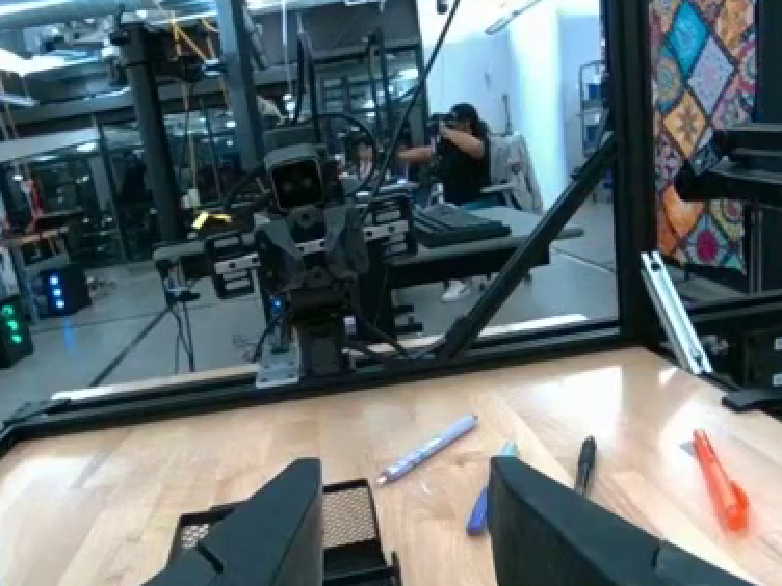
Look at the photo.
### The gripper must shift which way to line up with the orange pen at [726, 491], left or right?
Right.

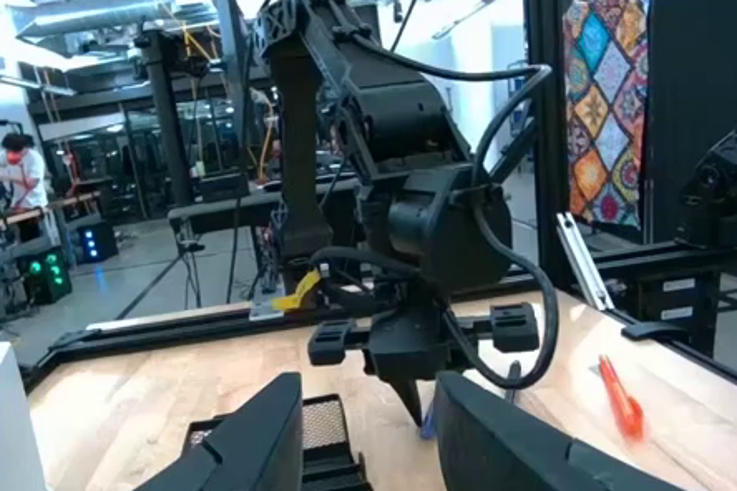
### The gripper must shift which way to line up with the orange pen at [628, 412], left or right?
Right.

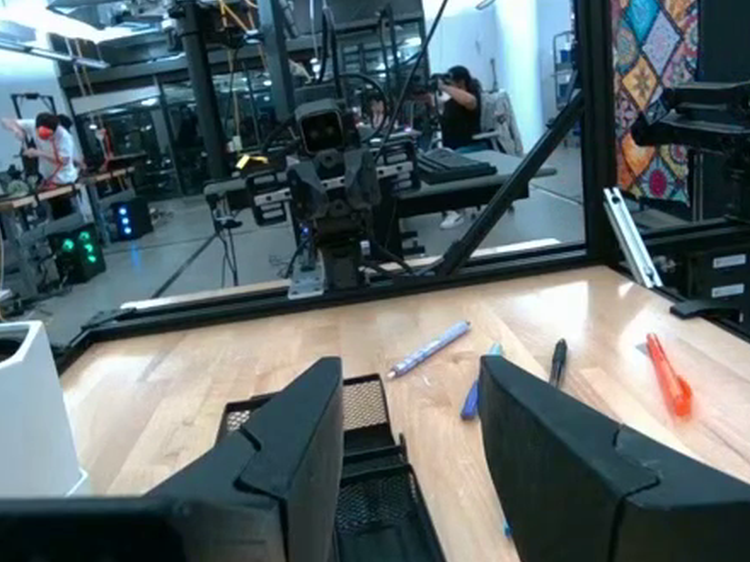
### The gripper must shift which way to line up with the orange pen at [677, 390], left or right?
Right.

